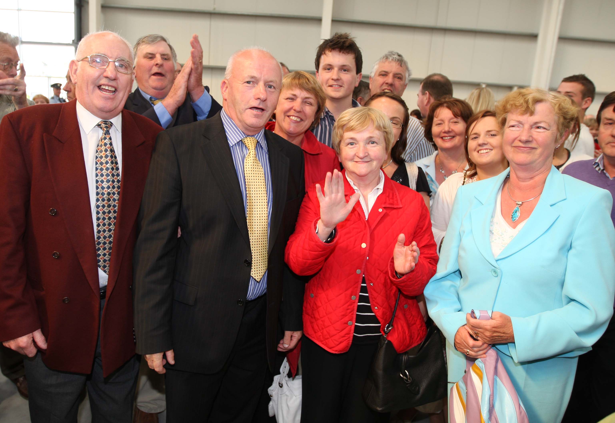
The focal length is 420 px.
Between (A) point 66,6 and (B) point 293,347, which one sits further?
(A) point 66,6

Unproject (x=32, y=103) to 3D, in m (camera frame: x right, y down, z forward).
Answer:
(-3.69, -1.45, 5.68)

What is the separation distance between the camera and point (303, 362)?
83.8 inches

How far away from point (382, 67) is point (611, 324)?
9.70ft

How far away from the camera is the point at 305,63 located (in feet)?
34.0

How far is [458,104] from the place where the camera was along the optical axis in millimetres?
3070

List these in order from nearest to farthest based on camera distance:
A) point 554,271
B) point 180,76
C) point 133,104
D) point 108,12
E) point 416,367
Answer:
point 554,271, point 416,367, point 180,76, point 133,104, point 108,12

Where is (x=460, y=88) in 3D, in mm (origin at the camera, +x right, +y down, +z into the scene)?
(3893, -3116, 10742)

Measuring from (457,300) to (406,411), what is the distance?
126 cm

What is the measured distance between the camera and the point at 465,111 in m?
3.05

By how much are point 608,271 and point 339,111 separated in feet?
6.83

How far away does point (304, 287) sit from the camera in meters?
2.17

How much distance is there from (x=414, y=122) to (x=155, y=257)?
8.87 feet

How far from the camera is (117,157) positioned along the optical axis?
6.11 ft

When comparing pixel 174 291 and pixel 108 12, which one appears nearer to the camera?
pixel 174 291

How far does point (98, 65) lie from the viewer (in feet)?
5.88

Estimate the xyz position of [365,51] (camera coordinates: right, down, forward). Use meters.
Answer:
(1.42, -3.88, 10.27)

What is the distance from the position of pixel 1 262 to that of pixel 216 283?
840 millimetres

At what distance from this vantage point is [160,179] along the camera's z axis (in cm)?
175

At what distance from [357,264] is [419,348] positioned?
51 cm

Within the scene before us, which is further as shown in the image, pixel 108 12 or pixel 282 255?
pixel 108 12

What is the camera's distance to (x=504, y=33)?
10.4 meters

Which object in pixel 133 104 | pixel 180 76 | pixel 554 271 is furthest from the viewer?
pixel 133 104
